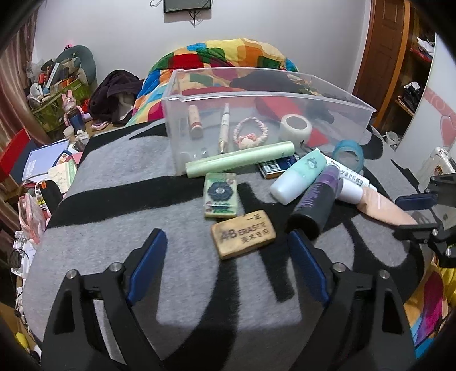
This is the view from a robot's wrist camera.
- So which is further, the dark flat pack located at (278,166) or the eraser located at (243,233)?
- the dark flat pack
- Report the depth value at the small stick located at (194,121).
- ~13.1 cm
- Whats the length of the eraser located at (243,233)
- ~4.1 cm
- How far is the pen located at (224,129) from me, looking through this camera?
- ~14.4 cm
